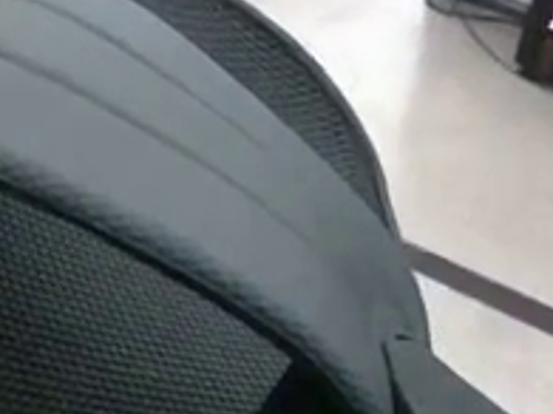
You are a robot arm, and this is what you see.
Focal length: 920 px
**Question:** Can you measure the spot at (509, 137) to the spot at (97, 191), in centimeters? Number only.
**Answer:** 216.2

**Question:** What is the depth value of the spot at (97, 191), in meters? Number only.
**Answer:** 0.085

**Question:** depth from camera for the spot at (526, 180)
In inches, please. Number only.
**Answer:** 80.4

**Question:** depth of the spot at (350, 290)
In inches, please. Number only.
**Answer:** 4.1

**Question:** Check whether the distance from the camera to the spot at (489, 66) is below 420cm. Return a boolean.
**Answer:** True

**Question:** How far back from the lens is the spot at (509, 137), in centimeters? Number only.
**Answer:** 216.6

